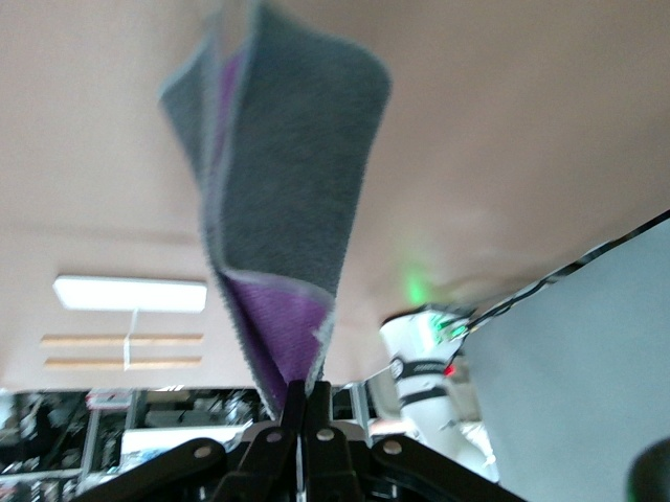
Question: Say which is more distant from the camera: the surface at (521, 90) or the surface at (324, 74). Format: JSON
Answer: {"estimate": "surface at (521, 90)"}

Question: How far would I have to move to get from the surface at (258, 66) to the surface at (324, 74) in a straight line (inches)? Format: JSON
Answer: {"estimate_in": 2.0}

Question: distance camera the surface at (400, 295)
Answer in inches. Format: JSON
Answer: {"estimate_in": 34.7}

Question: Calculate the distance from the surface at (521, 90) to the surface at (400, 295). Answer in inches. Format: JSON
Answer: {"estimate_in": 20.6}

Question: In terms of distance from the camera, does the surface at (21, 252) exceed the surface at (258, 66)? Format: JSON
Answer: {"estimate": true}

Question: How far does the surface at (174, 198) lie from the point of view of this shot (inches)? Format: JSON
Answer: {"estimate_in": 20.4}

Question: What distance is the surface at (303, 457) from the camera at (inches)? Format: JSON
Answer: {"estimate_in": 4.9}

